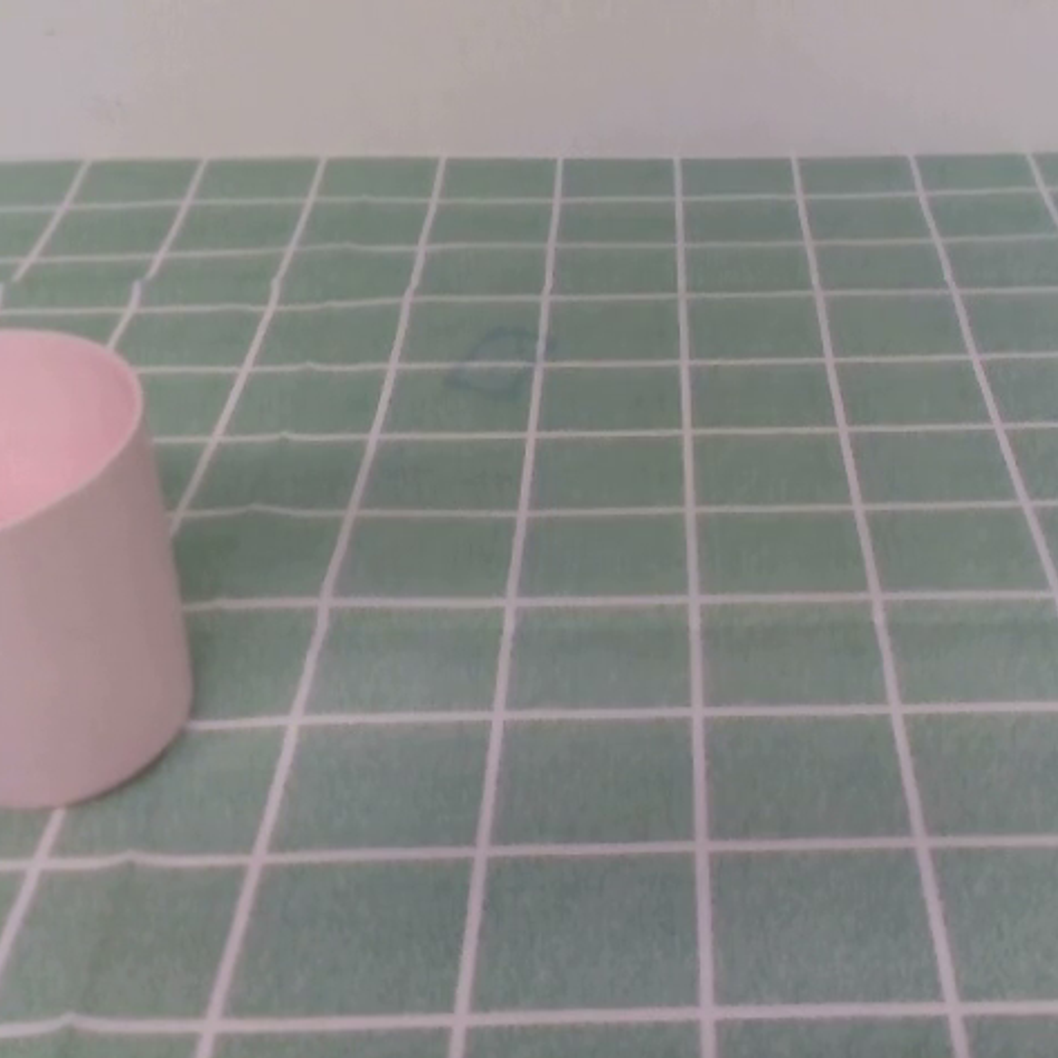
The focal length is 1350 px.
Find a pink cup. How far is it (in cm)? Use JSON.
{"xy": [68, 571], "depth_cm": 27.5}
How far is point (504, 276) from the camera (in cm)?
52.7
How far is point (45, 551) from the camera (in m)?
0.268
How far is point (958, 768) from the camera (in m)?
0.331
